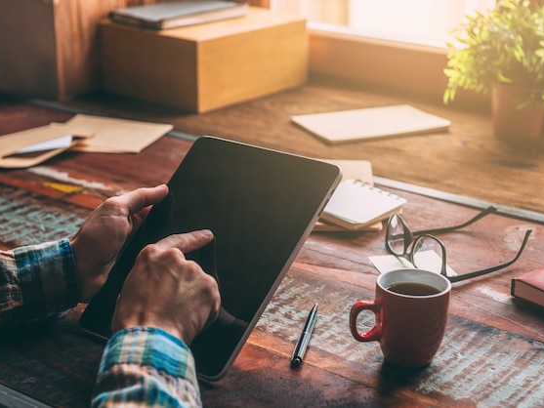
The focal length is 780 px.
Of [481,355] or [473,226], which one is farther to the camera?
[473,226]

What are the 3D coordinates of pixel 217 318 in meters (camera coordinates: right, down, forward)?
(-0.06, 0.13, 0.91)

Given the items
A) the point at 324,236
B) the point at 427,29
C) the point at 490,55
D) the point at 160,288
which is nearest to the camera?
the point at 160,288

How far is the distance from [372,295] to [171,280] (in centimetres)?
32

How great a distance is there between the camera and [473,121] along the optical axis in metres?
1.92

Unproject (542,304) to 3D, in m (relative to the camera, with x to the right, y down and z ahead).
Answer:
(0.36, 0.13, 1.03)

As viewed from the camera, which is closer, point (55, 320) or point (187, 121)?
point (55, 320)

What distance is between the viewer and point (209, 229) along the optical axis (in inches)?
39.5

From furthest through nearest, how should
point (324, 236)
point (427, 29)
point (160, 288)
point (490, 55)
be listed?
point (427, 29) > point (490, 55) > point (324, 236) > point (160, 288)

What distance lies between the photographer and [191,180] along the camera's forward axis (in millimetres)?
1071

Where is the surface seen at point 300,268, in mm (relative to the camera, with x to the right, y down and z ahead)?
(42, 97, 1162)

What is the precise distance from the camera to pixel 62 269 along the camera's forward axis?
1008mm

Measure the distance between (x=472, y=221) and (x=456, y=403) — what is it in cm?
52

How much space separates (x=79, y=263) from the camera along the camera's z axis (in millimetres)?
1018

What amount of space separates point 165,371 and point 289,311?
290mm

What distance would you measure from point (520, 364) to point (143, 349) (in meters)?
0.44

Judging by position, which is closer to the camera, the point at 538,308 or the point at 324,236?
the point at 538,308

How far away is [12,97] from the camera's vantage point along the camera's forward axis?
2.15 meters

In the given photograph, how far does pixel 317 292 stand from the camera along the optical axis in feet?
3.57

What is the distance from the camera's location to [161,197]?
1.04m

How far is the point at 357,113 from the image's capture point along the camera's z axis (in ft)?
6.35

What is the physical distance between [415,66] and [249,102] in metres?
0.47

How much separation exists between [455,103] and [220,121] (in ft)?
2.07
